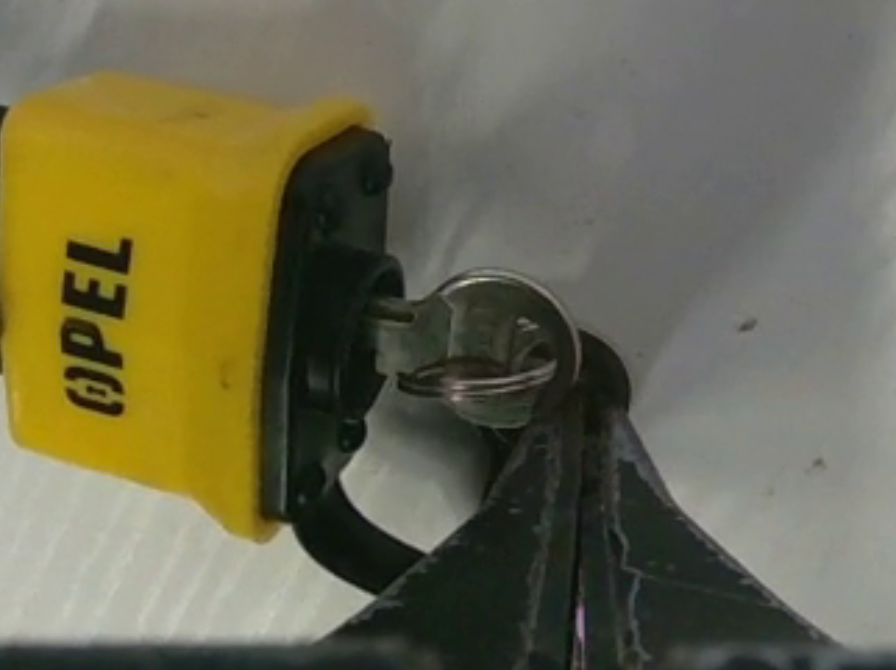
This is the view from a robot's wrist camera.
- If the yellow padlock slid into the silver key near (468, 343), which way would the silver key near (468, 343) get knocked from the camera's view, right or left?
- right
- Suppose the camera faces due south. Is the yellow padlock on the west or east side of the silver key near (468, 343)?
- east
